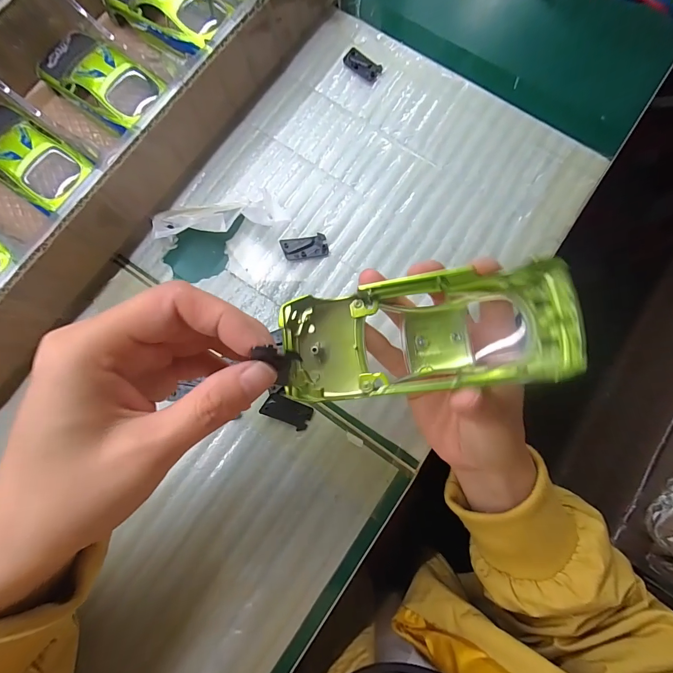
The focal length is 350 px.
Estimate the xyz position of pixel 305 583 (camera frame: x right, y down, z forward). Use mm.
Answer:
(-20, 161, 228)

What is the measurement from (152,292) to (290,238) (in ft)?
0.522

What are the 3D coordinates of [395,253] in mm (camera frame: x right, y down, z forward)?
(44, -62, 264)

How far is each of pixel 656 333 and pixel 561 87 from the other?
19.28 inches

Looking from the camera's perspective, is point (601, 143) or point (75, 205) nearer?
point (75, 205)

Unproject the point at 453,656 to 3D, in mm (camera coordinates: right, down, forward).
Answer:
(78, 215, 233)

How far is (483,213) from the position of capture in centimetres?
26.8

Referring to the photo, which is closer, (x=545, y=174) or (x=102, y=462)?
(x=102, y=462)

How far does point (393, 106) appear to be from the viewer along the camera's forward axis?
28.2 centimetres

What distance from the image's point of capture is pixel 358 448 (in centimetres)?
24.4

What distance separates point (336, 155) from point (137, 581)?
33.4cm

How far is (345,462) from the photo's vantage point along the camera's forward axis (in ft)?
0.794

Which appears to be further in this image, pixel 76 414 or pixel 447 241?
pixel 447 241

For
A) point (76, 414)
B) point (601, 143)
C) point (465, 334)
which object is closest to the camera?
point (76, 414)

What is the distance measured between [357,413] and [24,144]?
0.291 metres

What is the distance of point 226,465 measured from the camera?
0.794ft

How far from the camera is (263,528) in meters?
0.232

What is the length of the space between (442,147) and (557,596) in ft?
1.076

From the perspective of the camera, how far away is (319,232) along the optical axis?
0.267 metres

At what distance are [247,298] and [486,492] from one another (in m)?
0.214

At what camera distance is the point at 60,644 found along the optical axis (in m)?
0.184

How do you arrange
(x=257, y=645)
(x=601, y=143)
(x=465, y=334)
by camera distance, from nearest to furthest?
(x=465, y=334), (x=257, y=645), (x=601, y=143)

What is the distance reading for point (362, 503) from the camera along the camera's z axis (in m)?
0.238
